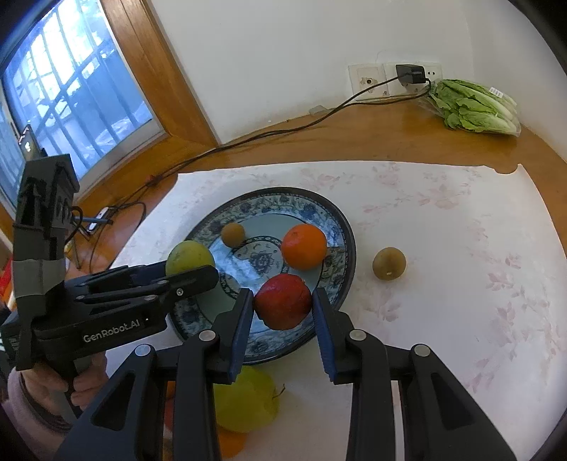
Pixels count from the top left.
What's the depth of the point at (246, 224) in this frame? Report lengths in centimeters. 22.8 centimeters
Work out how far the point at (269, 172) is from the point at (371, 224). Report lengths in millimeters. 174 millimeters
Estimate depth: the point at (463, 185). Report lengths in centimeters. 17.4 centimeters
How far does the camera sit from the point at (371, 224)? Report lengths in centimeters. 18.6 centimeters
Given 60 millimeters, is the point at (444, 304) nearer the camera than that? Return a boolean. false
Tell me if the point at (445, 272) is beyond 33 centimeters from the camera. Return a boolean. false
